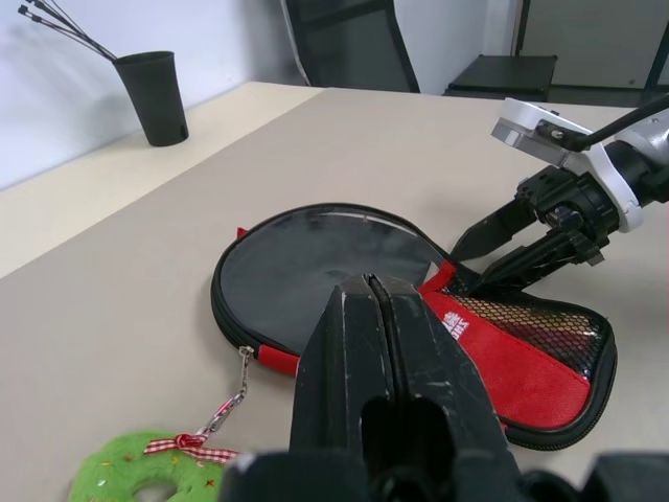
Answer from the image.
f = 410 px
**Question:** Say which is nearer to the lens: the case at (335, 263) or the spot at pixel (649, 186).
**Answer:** Should be the spot at pixel (649, 186).

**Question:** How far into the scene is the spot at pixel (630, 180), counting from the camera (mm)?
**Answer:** Depth: 252 millimeters.

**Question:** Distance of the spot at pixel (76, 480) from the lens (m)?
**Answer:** 0.211 meters or so.

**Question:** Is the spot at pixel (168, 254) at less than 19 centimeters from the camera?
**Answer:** Nope.

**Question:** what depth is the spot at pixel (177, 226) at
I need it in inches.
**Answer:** Maybe 17.6 inches.

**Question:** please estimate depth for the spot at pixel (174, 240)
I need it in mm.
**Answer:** 426 millimeters.

